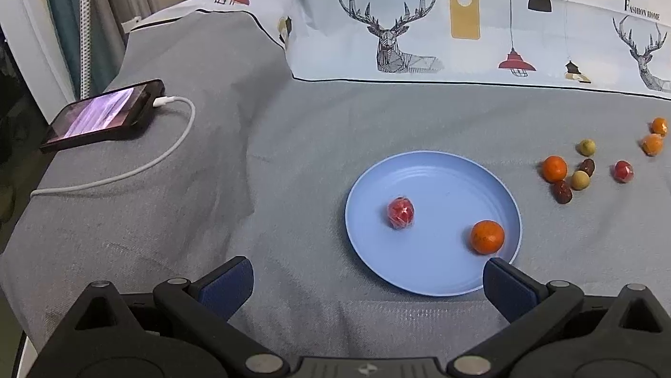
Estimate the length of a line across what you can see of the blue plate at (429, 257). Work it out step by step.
True size ≈ 19.6 cm
Edges: (345, 211), (521, 236)
Size in the image = sqrt((521 - 345)^2 + (236 - 211)^2) = 178 px
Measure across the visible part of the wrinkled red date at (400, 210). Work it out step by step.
True size ≈ 3.4 cm
Edges: (400, 197), (400, 228)
Size in the image = 228 - 197 = 31 px
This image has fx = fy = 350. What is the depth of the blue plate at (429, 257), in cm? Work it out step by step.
Distance from the camera = focal length * true size / size in the image = 350 * 19.6 / 178 = 38.5 cm
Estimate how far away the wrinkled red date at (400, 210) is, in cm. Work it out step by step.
Distance from the camera = focal length * true size / size in the image = 350 * 3.4 / 31 = 38.4 cm
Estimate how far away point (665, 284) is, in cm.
31.0
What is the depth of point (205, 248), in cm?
30.5
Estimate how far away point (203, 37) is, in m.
0.401
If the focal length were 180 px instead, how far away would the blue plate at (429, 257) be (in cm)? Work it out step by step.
Distance from the camera = focal length * true size / size in the image = 180 * 19.6 / 178 = 19.8 cm
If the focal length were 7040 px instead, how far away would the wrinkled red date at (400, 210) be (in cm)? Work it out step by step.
Distance from the camera = focal length * true size / size in the image = 7040 * 3.4 / 31 = 772.1 cm
